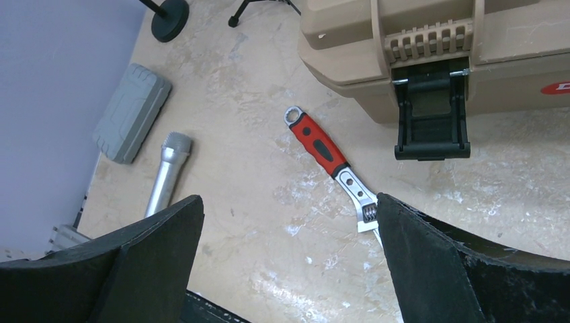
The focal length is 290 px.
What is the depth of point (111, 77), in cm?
74.7
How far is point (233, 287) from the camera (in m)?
0.437
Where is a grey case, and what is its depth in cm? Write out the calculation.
Location: (141, 93)
Edge pixels: (107, 157), (152, 72)
Size in pixels = sqrt((152 - 107)^2 + (157 - 72)^2) = 96 px
True size: about 19.7 cm
Depth = focal length * true size / size in pixels = 290 * 19.7 / 96 = 59.5 cm
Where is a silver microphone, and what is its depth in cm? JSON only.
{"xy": [177, 145], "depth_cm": 51.1}
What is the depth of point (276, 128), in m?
0.463
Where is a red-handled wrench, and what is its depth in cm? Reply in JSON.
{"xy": [319, 145], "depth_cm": 40.3}
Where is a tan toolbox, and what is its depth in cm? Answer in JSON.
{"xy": [432, 60], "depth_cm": 19.8}
